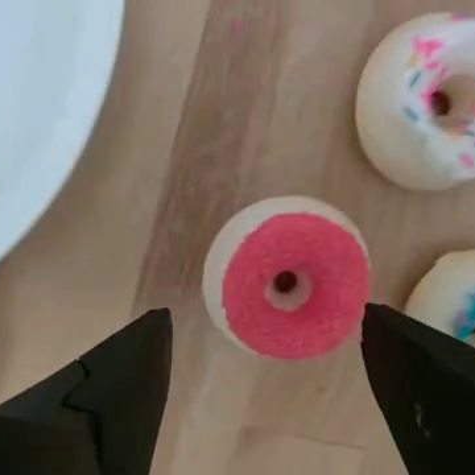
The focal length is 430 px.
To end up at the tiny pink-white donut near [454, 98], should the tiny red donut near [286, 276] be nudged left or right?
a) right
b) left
a)
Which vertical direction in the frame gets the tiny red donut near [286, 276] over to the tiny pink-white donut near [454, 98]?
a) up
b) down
a)
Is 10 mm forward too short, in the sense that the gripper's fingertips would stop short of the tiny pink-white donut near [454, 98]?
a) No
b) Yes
b)
